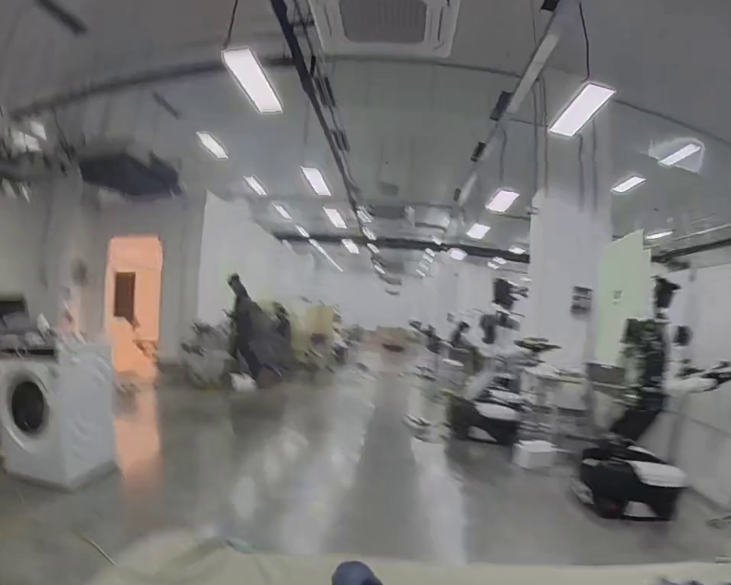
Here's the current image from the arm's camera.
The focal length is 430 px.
Checking: how far is pixel (x=514, y=488) from my camera right now?
[a] 2.70 metres [b] 3.86 metres [c] 7.89 metres [d] 5.52 metres

a

Under 5 metres from the camera, pixel (x=691, y=272)?
[a] Yes [b] No

a

What depth would a depth sensor at the camera report for pixel (x=530, y=520)?
[a] 1.17 metres [b] 2.19 metres [c] 4.10 metres [d] 0.62 metres

b

Is it more than 14 metres from the camera to pixel (x=209, y=342)?
[a] No [b] Yes

a

Kindly provide the distance between pixel (x=514, y=488) and pixel (x=530, y=520).
[a] 0.72 metres [b] 0.51 metres

b

Is the separation between pixel (x=445, y=51) and the camera under 8 metres?
[a] Yes [b] No

a

depth check: pixel (x=164, y=119) vs pixel (x=380, y=487), which is farther
[a] pixel (x=380, y=487) [b] pixel (x=164, y=119)

b

Between pixel (x=691, y=272) and pixel (x=380, y=487), what's the distance?
[a] 1.99 metres [b] 1.26 metres [c] 3.13 metres

c

